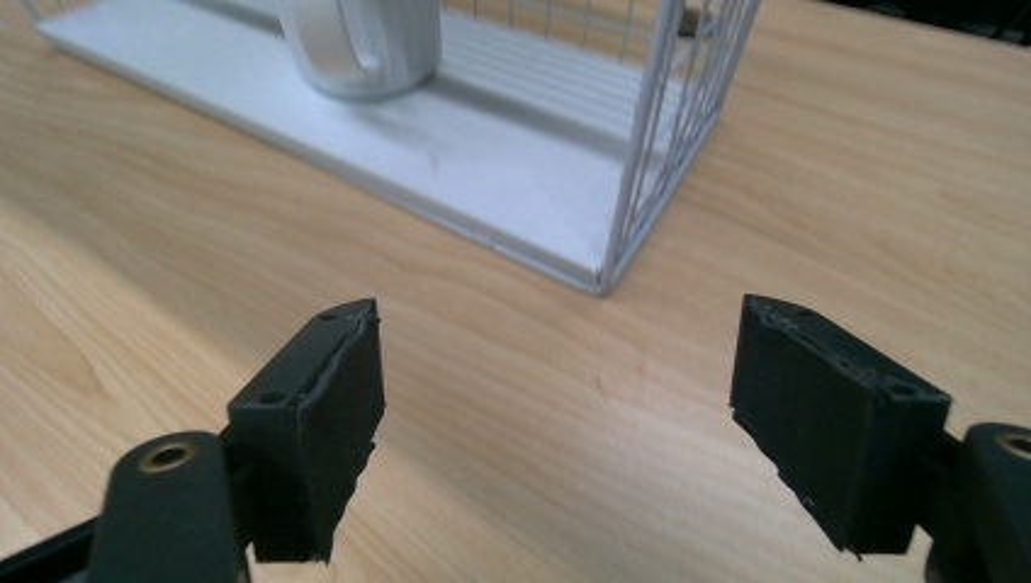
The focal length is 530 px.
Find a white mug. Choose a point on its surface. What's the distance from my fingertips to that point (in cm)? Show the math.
Where the fingertips would meet: pixel (556, 321), depth: about 11.2 cm
White mug: pixel (363, 42), depth: about 26.5 cm
Forward = object depth - fingertip depth = 26.5 - 11.2 = 15.3 cm
Right of the fingertips: about -8.5 cm
Down from the fingertips: about -13.2 cm
Total distance = sqrt(forward^2 + right^2 + down^2) = sqrt(15.3^2 + (-8.5)^2 + (-13.2)^2) = 21.9 cm
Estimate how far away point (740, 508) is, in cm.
17.3
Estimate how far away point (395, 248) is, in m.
0.239
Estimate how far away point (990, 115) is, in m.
0.309
